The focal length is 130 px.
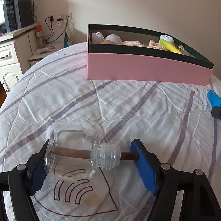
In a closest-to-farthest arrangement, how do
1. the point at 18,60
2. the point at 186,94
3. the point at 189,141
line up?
1. the point at 189,141
2. the point at 186,94
3. the point at 18,60

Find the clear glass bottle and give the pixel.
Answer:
(78, 155)

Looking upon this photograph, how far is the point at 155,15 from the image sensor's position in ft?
3.496

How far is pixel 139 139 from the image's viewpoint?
4.54 inches

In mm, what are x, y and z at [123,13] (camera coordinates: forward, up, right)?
(1036, 1007, 177)

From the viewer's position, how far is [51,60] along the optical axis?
0.768 feet

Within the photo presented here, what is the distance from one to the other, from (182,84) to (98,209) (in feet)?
0.815

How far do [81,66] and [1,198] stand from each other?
0.741 feet

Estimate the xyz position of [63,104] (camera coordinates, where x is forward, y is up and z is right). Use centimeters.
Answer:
(14.7, 0.8, -5.7)

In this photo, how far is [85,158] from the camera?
102 millimetres

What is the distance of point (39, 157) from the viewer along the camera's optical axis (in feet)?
0.256

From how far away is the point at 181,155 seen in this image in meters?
0.115

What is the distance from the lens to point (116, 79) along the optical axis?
0.205 meters

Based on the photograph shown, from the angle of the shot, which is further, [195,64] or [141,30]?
[141,30]

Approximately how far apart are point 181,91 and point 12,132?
261mm

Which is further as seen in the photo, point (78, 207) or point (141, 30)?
point (141, 30)

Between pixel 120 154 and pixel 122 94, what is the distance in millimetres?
95

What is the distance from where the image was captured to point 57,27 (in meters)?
1.030
